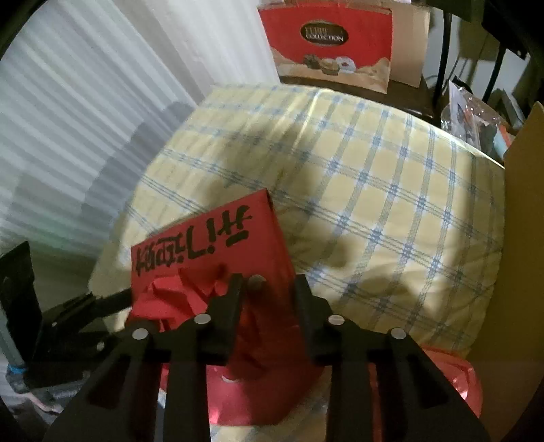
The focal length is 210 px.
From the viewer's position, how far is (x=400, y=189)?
0.140 metres

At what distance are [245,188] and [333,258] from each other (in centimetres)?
9.7

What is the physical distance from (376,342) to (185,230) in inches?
5.77

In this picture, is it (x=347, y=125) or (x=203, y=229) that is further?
(x=347, y=125)

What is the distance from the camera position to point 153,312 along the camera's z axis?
0.131m

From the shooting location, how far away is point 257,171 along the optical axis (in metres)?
0.186

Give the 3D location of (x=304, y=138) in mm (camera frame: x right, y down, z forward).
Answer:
(34, -84, 182)

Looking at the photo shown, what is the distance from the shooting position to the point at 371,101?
0.574 feet

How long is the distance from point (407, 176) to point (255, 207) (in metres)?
0.126

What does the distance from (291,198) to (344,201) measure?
0.043 metres

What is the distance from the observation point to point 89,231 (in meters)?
0.337

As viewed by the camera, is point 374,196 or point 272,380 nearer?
point 272,380

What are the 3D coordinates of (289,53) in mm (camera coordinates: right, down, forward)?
(54, -441, 386)

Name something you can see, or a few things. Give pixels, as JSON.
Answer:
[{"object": "red chocolate box", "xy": [326, 37]}]

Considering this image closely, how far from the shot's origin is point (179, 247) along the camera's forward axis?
15.2 cm

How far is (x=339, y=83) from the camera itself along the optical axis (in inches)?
16.38

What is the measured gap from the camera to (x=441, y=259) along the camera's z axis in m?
0.113

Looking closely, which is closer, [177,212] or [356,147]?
[356,147]
